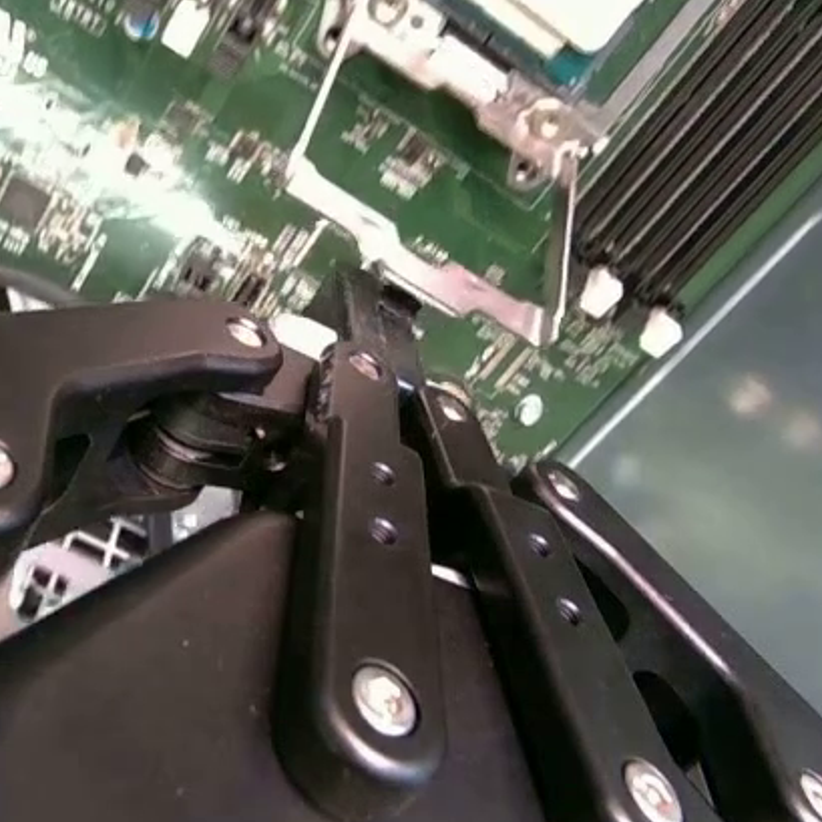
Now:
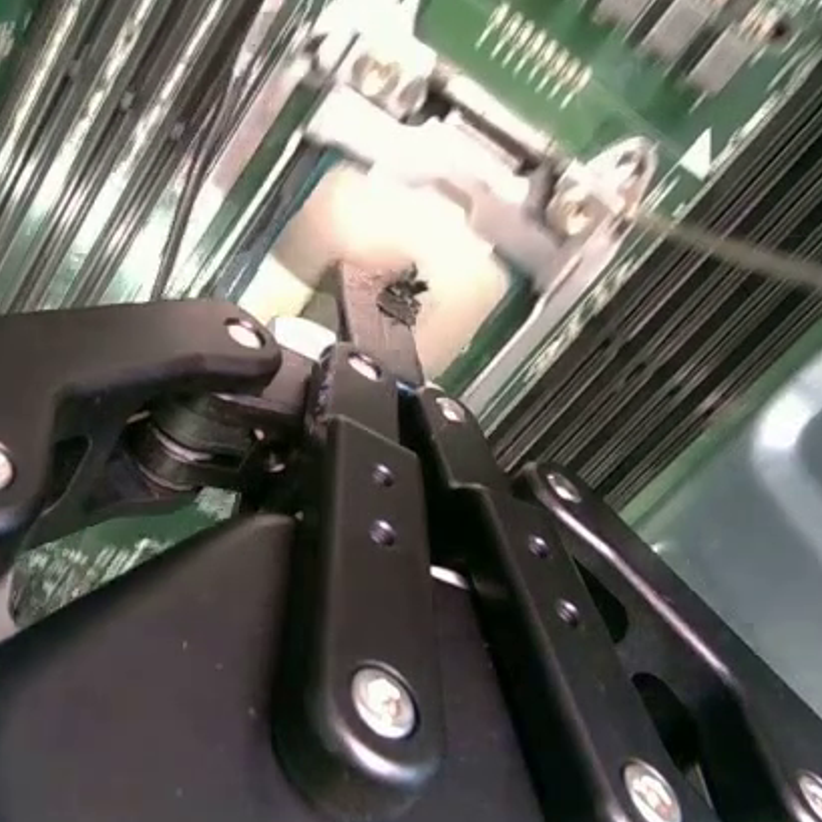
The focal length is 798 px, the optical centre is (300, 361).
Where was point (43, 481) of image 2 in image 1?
on the gripper
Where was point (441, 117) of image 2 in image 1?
out of view
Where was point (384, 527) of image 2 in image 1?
on the gripper
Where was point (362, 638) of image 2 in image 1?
on the gripper
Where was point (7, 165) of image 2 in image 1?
out of view
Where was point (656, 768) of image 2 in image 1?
on the gripper
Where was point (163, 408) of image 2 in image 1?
on the gripper
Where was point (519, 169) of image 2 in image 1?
out of view
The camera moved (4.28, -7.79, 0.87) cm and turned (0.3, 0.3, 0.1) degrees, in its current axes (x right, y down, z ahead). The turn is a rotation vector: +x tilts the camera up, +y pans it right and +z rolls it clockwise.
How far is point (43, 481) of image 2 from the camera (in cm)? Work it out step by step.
Same point in image 1: it moves with the camera, so can't triangulate
Depth by eye: about 7.2 cm
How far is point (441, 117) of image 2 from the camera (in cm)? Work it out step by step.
Same point in image 1: out of view, so can't triangulate
Depth by eye: about 14.1 cm
